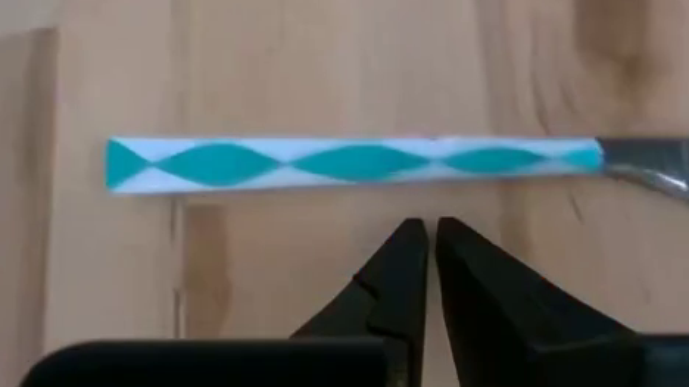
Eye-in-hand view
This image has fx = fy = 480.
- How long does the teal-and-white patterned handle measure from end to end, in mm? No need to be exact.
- 124 mm
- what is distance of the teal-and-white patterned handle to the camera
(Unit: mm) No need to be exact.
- 124 mm
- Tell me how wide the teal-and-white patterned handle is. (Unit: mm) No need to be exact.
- 11 mm
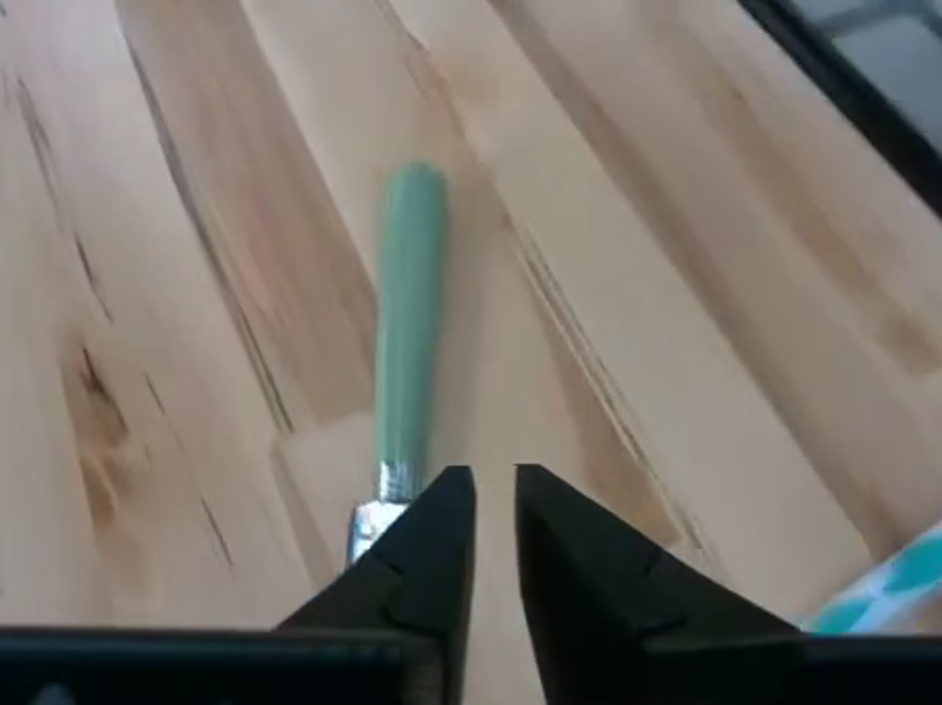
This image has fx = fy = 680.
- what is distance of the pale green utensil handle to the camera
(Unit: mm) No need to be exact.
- 180 mm
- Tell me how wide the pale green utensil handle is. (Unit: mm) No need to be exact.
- 14 mm
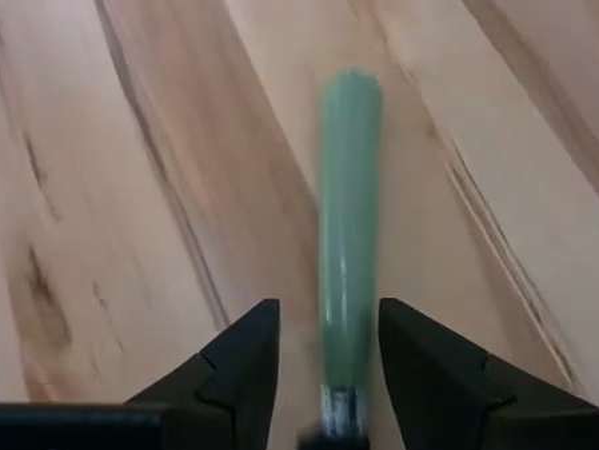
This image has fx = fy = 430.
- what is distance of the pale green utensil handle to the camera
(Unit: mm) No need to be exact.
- 111 mm
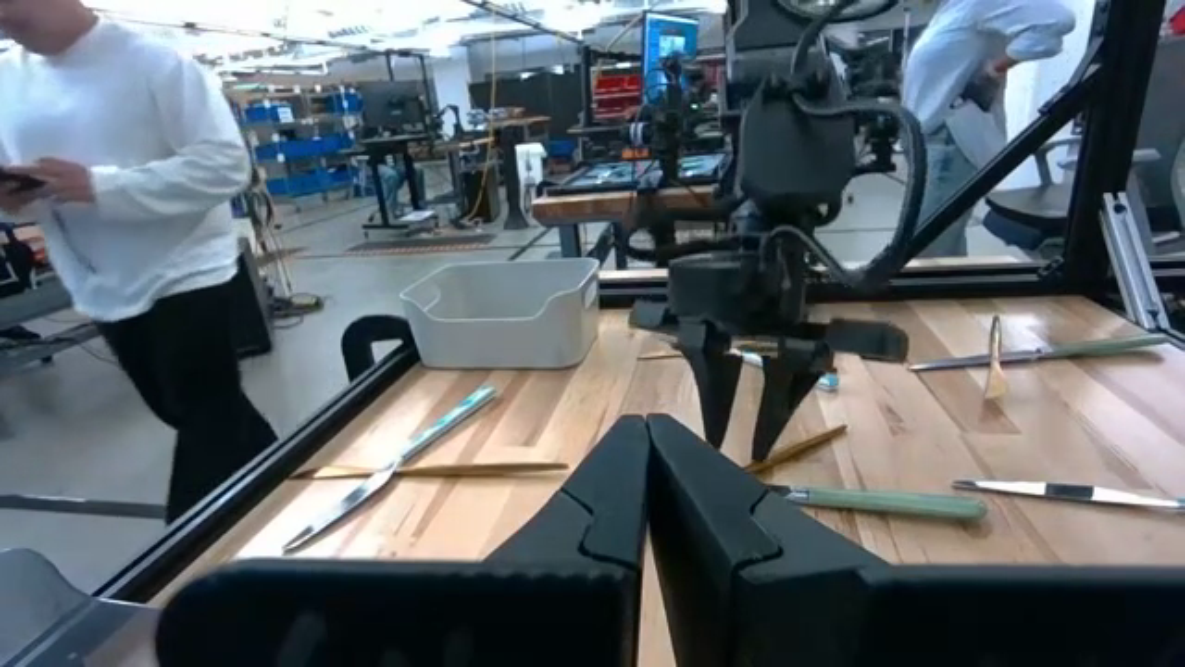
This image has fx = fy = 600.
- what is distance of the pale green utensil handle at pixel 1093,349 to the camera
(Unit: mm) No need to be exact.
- 525 mm
